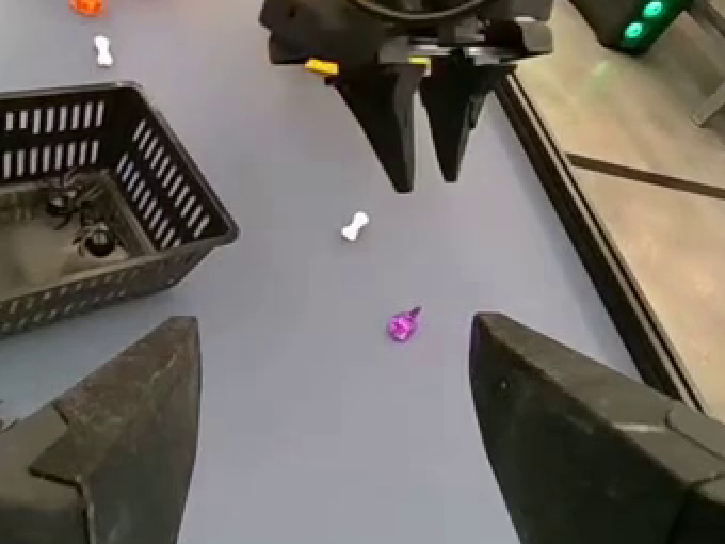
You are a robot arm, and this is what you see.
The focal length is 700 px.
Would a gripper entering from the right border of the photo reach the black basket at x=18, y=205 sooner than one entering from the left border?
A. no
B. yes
A.
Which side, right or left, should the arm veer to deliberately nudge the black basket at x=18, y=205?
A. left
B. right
A.
